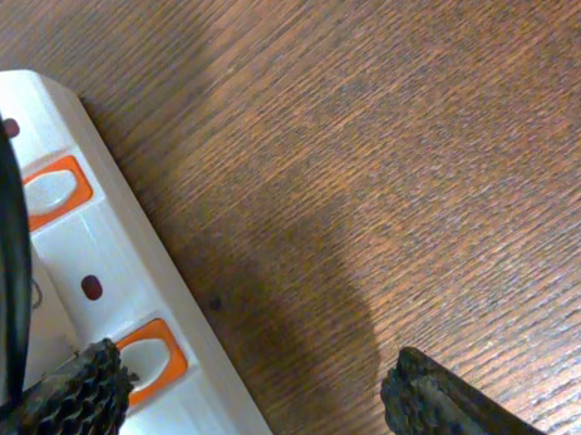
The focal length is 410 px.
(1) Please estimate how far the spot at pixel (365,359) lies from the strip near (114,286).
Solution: 0.071 meters.
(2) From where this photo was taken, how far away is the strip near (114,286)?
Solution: 0.104 meters.
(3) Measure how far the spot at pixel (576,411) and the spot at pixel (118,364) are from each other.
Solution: 0.110 meters.
